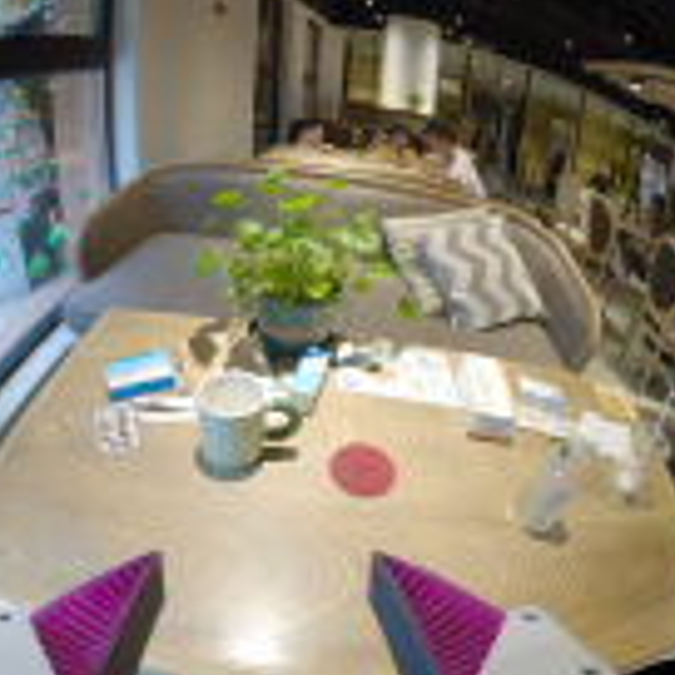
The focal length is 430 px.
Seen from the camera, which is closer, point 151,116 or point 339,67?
point 151,116

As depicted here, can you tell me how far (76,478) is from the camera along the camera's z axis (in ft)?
1.49

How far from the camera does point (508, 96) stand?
16.871ft

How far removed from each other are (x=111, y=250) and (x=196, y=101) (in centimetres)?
133.5

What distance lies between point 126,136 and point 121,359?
1.48 m

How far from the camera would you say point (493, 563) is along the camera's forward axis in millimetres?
452

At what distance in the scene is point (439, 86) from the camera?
524.0 cm

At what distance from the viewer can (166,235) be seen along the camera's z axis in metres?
1.64

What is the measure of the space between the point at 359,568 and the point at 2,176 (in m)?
1.44

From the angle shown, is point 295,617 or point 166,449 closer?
point 295,617

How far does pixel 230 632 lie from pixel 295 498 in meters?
0.19

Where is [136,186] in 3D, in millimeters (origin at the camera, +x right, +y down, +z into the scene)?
(-741, -610, 1475)

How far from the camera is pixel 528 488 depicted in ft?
1.69

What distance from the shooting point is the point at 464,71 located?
506.1 cm

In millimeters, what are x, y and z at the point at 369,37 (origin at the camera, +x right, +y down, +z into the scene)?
(660, -4336, 5072)

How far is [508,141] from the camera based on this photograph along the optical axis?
5.47 metres

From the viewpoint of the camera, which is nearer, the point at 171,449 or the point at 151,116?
the point at 171,449

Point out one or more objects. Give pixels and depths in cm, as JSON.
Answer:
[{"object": "small red round mat", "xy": [364, 473], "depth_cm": 54.5}, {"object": "green plant", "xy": [300, 265], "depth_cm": 63.8}, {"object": "wooden table", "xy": [310, 563], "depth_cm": 42.4}, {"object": "white cup", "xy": [235, 429], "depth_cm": 47.9}, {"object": "big poster", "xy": [17, 156], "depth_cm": 104.4}]
